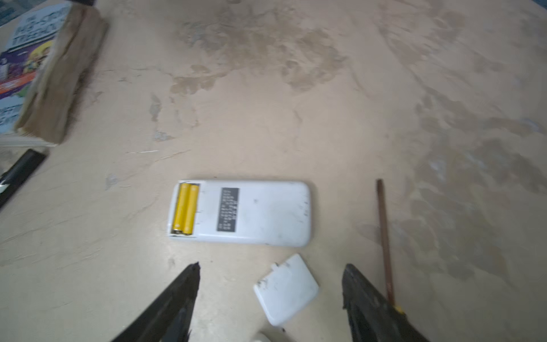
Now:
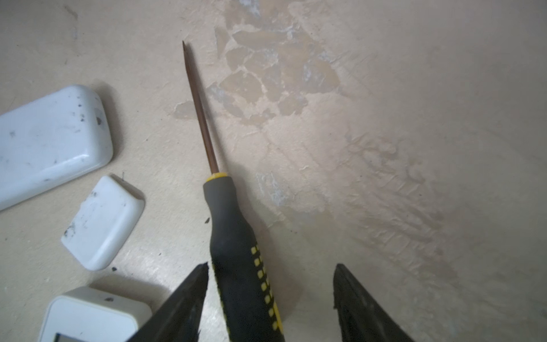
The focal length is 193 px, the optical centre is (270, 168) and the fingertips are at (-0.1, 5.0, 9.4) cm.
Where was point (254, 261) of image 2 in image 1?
out of view
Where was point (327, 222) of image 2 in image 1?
out of view
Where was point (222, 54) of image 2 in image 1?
[406, 200]
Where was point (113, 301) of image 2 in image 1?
out of view
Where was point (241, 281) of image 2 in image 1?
out of view
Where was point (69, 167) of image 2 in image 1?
[286, 243]
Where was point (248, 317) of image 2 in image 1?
out of view
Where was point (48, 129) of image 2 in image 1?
[280, 209]
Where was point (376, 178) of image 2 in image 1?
out of view
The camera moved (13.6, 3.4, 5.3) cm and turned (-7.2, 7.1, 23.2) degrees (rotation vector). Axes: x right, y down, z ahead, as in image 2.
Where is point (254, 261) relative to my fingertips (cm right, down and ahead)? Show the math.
Same point in image 1: out of view, so can't triangulate
Depth ≈ 10.1 cm
Right of the camera ≈ -0.8 cm
Down from the camera ≈ 4.6 cm
Offset = (right, down, depth) − fingertips = (-0.8, 4.6, 10.1) − (-0.1, 5.0, 9.4) = (-0.7, -0.4, 0.7) cm
Would closing now pinch that exact spot? maybe
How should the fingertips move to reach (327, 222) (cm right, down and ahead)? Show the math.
Same point in image 1: out of view, so can't triangulate
Depth ≈ 11.9 cm
Right of the camera ≈ 3.5 cm
Down from the camera ≈ 3.1 cm
Offset = (right, down, depth) − fingertips = (3.5, 3.1, 11.9) − (-0.1, 5.0, 9.4) = (3.6, -1.9, 2.5) cm
Would closing now pinch that exact spot? no
